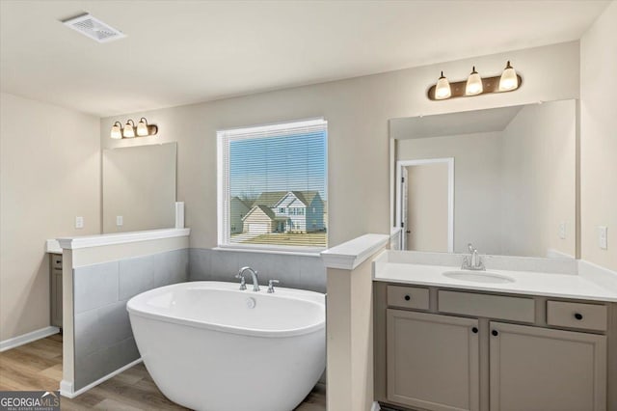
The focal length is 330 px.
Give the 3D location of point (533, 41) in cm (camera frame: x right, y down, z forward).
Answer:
(145, -106, 213)

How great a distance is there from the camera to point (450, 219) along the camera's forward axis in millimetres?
2461

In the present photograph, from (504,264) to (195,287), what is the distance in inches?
99.2

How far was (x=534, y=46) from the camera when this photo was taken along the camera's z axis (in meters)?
2.20

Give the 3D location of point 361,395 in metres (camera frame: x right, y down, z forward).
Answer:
(0.29, 1.05, 1.83)

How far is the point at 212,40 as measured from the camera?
2.10 m

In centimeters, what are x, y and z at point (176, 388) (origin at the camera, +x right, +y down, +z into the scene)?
(-87, 121, 219)

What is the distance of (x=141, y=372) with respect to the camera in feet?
8.95

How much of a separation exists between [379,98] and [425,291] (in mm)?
1510

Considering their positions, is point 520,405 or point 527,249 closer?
point 520,405

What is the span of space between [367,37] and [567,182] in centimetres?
159

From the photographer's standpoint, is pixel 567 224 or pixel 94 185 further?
pixel 94 185

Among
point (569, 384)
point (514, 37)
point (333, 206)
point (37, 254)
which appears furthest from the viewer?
point (37, 254)

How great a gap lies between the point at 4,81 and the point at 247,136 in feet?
6.70

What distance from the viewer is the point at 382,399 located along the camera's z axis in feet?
6.96

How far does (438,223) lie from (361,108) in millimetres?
1091

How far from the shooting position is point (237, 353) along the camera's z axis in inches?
77.1

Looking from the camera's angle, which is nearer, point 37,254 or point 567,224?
point 567,224

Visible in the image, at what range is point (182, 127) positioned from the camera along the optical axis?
135 inches

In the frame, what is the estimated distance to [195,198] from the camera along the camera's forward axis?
11.1 feet

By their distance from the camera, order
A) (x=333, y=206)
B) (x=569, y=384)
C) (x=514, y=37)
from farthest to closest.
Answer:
(x=333, y=206) → (x=514, y=37) → (x=569, y=384)

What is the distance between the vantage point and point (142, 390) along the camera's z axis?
2.45 meters

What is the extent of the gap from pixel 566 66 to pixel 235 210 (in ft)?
9.31
